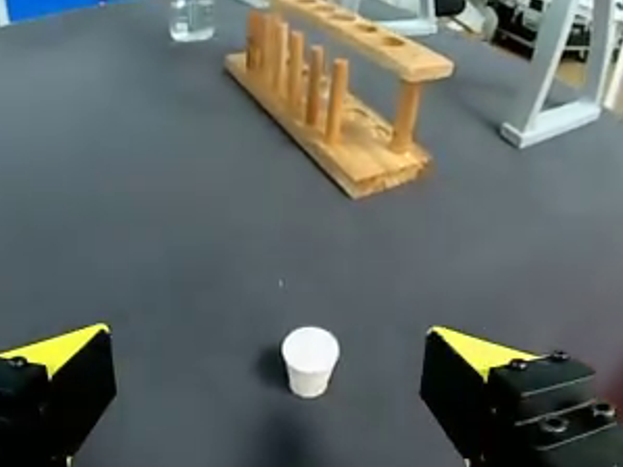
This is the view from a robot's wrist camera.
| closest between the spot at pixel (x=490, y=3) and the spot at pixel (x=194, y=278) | spot at pixel (x=194, y=278) |
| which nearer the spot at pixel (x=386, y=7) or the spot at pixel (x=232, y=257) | spot at pixel (x=232, y=257) |
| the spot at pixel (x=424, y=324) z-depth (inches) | 8.2 |
